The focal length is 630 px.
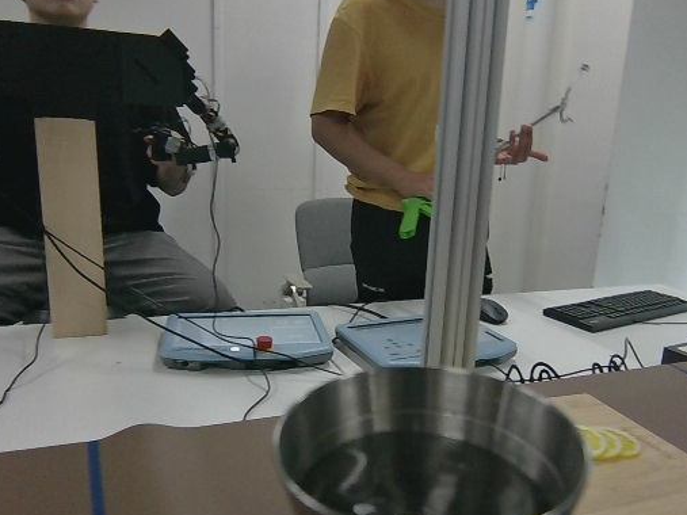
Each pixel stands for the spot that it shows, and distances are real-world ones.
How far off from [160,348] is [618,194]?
202.5 centimetres

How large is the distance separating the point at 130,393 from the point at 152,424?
0.338m

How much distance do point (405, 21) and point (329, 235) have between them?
3.377 feet

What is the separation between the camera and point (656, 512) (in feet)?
1.726

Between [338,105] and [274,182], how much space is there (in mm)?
1273

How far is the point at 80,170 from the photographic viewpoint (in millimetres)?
1134

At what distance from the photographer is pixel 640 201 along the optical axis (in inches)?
99.84

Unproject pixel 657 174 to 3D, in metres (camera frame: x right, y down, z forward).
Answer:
(1.279, -0.339, 2.540)

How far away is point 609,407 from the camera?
732 millimetres

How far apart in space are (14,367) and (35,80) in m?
0.476

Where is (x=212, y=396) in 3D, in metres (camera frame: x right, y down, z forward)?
(-0.203, 0.215, 0.974)

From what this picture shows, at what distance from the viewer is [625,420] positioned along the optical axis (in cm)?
69.8

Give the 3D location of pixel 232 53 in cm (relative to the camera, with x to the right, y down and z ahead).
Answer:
(-42.4, -78.0, 245.1)

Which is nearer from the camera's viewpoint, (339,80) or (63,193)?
(63,193)

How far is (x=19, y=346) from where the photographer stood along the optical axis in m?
1.123

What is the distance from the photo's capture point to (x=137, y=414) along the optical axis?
0.903m

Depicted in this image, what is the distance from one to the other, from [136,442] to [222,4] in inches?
83.25

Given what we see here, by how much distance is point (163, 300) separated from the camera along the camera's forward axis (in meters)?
1.421

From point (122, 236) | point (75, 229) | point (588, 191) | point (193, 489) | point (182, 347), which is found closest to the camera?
point (193, 489)

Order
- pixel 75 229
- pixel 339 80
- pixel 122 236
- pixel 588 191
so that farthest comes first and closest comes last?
pixel 588 191, pixel 122 236, pixel 339 80, pixel 75 229

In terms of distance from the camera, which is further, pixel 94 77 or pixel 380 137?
pixel 380 137

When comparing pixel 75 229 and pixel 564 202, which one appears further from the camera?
pixel 564 202

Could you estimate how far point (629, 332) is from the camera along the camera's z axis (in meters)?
1.398
